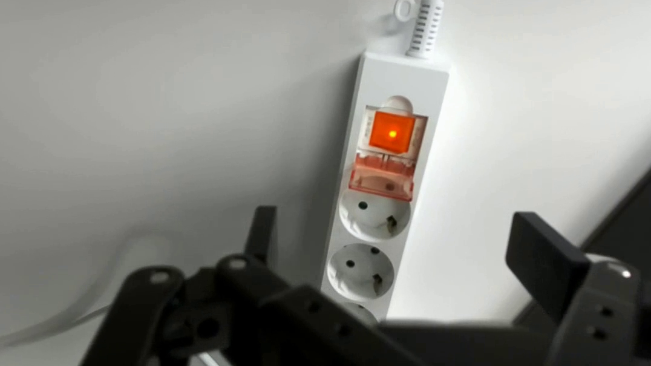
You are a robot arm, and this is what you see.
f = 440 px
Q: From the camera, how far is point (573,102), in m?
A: About 0.250 meters.
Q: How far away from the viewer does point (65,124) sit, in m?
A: About 0.304 meters.
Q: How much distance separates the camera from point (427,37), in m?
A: About 0.230 meters.
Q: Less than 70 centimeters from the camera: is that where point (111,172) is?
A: Yes.
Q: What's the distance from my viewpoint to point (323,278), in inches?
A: About 11.1 inches.
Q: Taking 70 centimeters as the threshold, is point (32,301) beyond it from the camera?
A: No.
